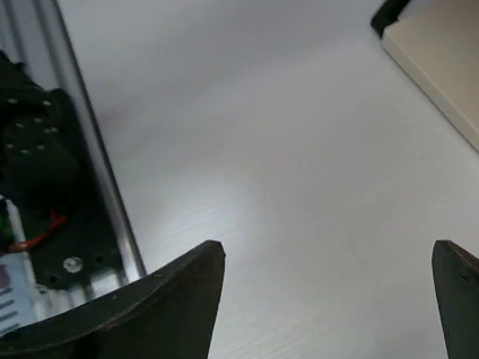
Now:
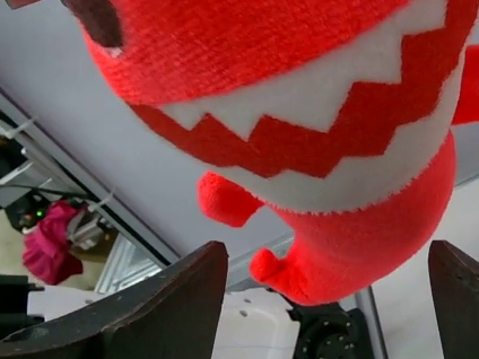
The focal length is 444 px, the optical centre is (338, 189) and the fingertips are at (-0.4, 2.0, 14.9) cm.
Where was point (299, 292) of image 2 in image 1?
out of view
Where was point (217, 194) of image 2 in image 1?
out of view
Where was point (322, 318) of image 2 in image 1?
[4, 94]
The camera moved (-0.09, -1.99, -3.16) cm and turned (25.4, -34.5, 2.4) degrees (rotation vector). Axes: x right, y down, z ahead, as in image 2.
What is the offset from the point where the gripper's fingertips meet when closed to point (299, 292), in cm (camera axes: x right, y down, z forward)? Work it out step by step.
Match in image 1: out of view, so can't triangulate
Estimated depth ~ 18.4 cm
Right of the camera = (x - centre x) * depth / focal length = (299 - 338) * 18.4 / 444 = -1.6 cm
Down from the camera = (y - centre y) * depth / focal length = (292 - 189) * 18.4 / 444 = 4.3 cm
Offset = (right, down, depth) - fingertips = (-1.6, 4.3, 18.4) - (-0.4, 2.0, 14.9) = (-1.2, 2.3, 3.5) cm
Between the fingers? no
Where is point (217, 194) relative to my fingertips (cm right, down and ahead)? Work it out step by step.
Match in image 1: out of view, so can't triangulate
Estimated depth ~ 15.0 cm
Right of the camera = (x - centre x) * depth / focal length = (217 - 338) * 15.0 / 444 = -4.1 cm
Down from the camera = (y - centre y) * depth / focal length = (194 - 189) * 15.0 / 444 = 0.2 cm
Offset = (right, down, depth) - fingertips = (-4.1, 0.2, 15.0) - (-0.4, 2.0, 14.9) = (-3.7, -1.8, 0.1) cm
Between the fingers? maybe
